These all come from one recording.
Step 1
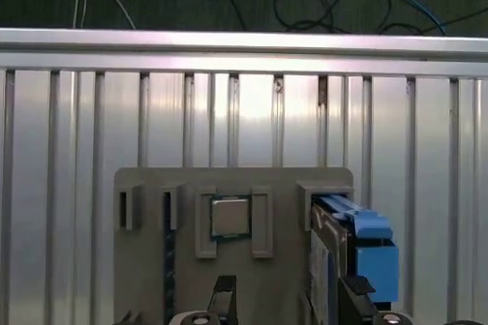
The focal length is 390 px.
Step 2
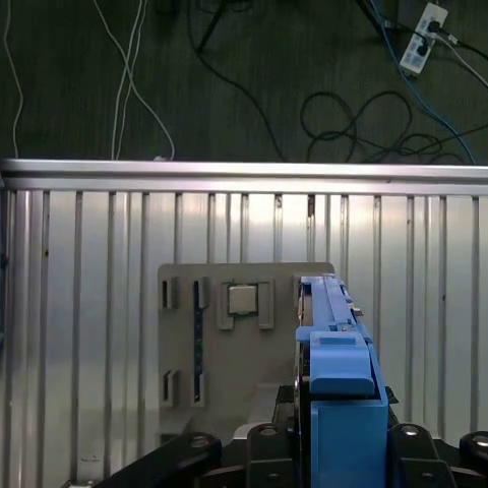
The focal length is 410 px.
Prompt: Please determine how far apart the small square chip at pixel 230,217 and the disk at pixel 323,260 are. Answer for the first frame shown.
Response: 4 inches or so.

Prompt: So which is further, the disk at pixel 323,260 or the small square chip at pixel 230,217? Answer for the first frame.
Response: My answer is the small square chip.

